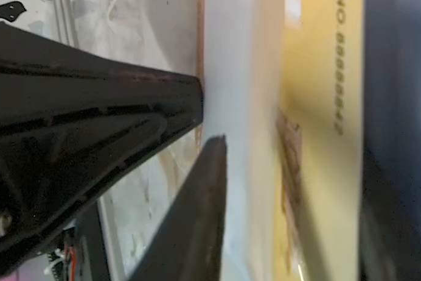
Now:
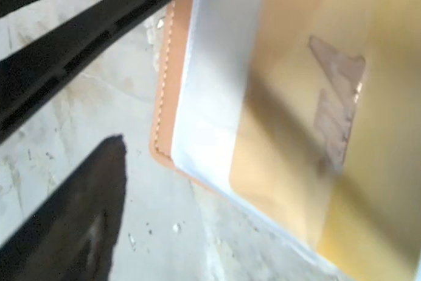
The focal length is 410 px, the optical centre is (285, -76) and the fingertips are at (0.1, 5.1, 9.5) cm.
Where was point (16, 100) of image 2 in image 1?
[51, 216]
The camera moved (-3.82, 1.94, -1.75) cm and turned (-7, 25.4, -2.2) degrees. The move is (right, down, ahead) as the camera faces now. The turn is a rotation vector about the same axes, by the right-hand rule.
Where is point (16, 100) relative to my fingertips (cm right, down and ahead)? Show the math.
Match in image 1: (51, 216)
Lens distortion: small
Without the rotation = (51, 216) rotated by (7, -25.4, 2.2) degrees = (-270, 247)
Parallax in x = -270 − 16 = -286 px
Pixels from centre = -270 − 285 = -555 px
Depth = (focal length × move right − pixels from centre × move ahead) ÷ parallax = (410 × (-3.82) − (-555) × (-1.75)) ÷ (-286) = (-1566.2 − 971.25) ÷ (-286) = -2537.45 ÷ (-286) = 8.9 cm
Right of the camera ≈ -5.8 cm
Down from the camera ≈ 3.6 cm
From the fingertips = (right, down, depth) − fingertips = (-5.8, 3.6, 8.9) − (0.1, 5.1, 9.5) = (-5.9, -1.5, -0.6) cm
Is that point where the fingertips would close? no
